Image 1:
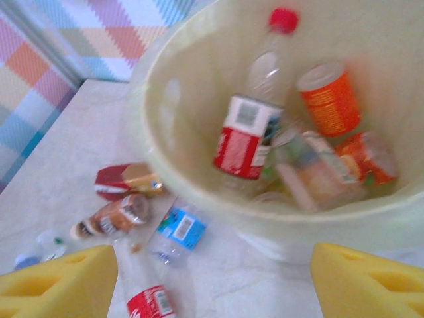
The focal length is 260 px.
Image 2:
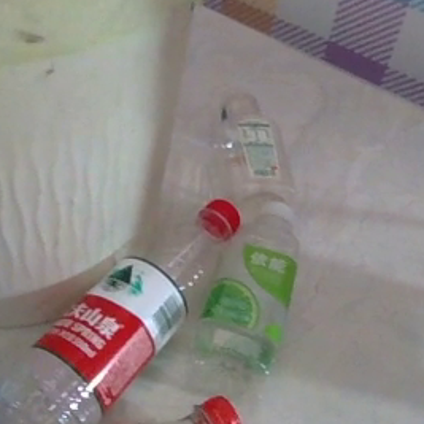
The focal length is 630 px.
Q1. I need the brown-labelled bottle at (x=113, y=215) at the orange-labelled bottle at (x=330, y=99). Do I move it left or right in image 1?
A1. right

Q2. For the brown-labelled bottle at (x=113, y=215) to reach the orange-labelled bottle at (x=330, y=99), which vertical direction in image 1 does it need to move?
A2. up

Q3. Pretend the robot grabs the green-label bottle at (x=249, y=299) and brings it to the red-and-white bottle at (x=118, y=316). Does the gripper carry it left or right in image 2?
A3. left

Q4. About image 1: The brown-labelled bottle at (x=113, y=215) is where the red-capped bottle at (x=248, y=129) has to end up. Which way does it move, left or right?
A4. left

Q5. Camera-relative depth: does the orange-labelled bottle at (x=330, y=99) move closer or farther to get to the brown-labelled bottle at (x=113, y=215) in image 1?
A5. farther

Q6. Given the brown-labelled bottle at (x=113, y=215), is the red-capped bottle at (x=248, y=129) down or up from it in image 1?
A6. up

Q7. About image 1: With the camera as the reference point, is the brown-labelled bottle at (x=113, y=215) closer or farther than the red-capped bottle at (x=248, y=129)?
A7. farther

